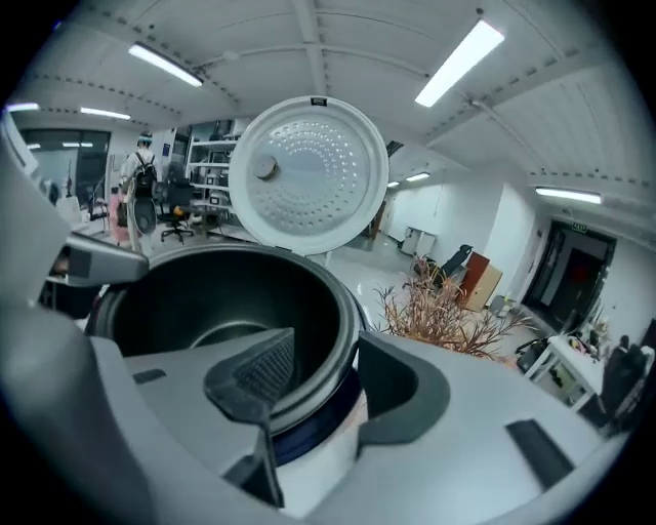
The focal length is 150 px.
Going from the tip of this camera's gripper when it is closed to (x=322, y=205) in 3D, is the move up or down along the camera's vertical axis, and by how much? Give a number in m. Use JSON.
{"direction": "up", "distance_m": 0.134}

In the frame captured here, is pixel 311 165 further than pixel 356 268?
No

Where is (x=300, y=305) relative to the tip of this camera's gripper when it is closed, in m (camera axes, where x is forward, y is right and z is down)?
(0.045, -0.019, -0.004)

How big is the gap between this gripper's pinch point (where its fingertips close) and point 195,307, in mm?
150

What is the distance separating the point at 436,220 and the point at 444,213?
327 millimetres

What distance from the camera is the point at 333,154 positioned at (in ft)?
0.713

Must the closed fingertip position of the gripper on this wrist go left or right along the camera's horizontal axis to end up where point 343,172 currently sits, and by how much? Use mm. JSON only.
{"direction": "right", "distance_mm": 34}

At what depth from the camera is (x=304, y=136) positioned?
21.5 cm

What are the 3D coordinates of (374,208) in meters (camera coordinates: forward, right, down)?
(0.219, 0.071, -0.071)

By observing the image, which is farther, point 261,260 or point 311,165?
point 311,165

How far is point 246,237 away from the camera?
2.647 meters

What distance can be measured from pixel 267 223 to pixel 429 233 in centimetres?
419.7

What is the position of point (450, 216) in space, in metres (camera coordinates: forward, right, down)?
(3.004, 2.898, -0.931)

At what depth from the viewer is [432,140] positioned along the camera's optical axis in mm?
2062

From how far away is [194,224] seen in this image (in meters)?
2.427

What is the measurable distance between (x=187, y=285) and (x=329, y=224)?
212 mm

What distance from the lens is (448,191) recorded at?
311.4 cm

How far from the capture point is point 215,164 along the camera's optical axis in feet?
7.291

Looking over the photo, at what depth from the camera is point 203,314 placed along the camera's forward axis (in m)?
0.146

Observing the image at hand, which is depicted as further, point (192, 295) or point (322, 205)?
point (322, 205)

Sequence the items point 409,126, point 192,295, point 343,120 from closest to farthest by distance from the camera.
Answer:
point 192,295, point 343,120, point 409,126

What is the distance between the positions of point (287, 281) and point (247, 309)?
6.5 cm

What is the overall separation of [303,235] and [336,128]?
18.2cm

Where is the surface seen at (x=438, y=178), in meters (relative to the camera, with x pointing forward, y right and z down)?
(3.502, 3.106, -2.166)

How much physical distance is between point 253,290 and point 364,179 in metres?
0.218

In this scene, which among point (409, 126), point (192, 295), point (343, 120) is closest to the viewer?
point (192, 295)

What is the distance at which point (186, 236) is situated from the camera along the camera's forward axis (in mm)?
2302
